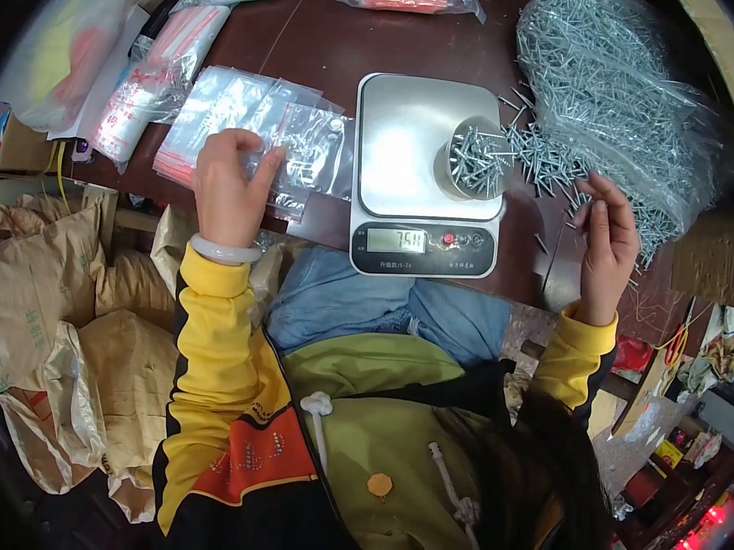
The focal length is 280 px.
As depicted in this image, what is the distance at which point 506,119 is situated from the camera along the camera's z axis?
0.26 m

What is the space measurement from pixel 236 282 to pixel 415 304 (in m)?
0.24

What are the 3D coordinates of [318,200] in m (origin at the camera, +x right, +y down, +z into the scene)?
(-0.049, -0.075, 0.278)

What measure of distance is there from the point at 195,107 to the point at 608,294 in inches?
18.64

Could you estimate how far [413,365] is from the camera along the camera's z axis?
0.968ft

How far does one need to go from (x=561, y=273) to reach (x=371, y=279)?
0.24m

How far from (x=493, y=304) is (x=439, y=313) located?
2.90 inches

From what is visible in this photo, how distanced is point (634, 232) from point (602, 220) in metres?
0.04

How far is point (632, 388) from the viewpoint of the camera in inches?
18.44

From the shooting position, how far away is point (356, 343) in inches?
12.18

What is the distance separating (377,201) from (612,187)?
21.8 cm

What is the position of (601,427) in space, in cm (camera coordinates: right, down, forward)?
(147.0, 98.8, 112.5)

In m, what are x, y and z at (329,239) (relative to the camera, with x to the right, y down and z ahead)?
(-0.040, -0.037, 0.293)

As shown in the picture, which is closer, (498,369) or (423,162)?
(423,162)

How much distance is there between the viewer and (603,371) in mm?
213

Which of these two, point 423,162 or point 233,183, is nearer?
point 233,183

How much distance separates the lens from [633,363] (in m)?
0.56

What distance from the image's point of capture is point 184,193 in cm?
27.5

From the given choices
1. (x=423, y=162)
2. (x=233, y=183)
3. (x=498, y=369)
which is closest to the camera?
(x=233, y=183)

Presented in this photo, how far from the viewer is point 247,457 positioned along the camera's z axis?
0.537 feet

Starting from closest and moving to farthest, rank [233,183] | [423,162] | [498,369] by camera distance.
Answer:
1. [233,183]
2. [423,162]
3. [498,369]

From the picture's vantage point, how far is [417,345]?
32.7cm
